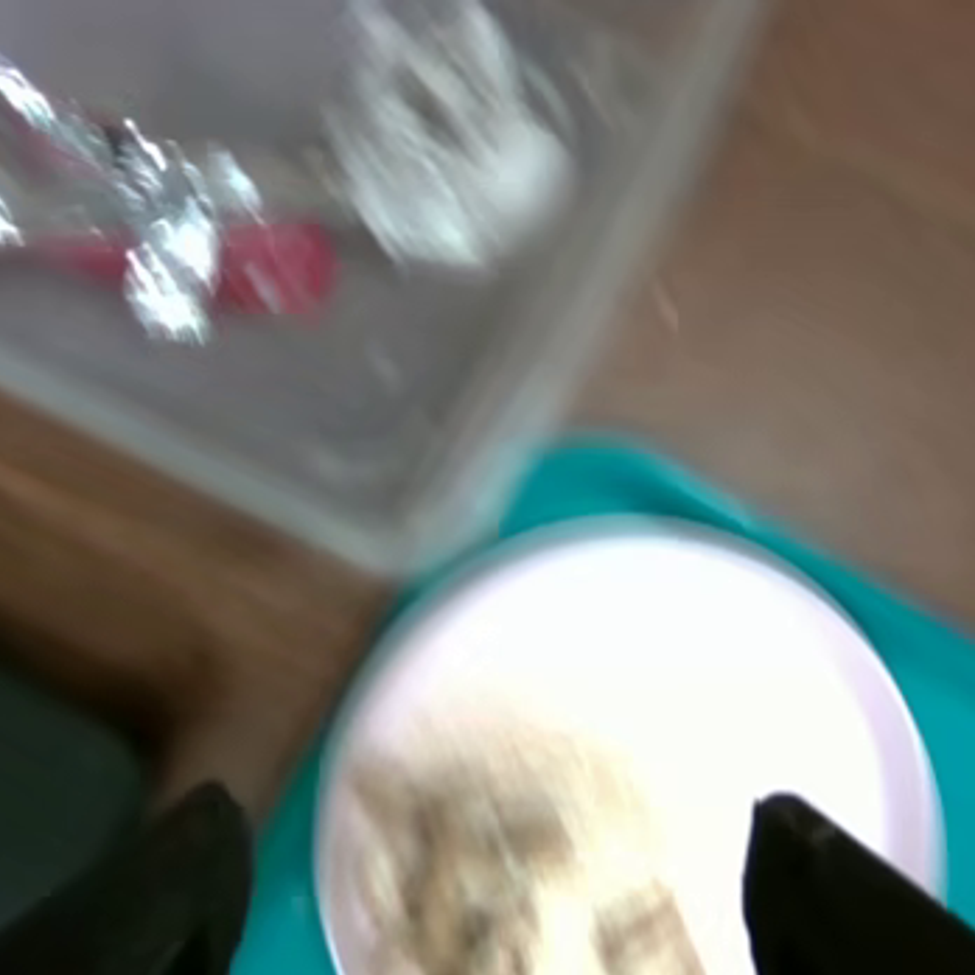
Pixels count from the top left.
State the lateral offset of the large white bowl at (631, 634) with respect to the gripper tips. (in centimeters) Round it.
Right: 4 centimeters
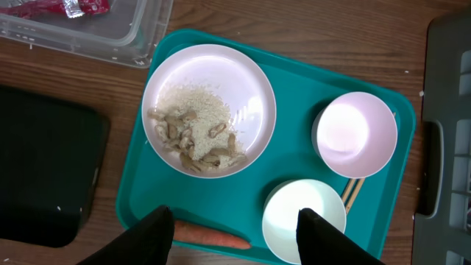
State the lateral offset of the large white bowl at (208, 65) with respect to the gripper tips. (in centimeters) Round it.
Left: 4 centimeters
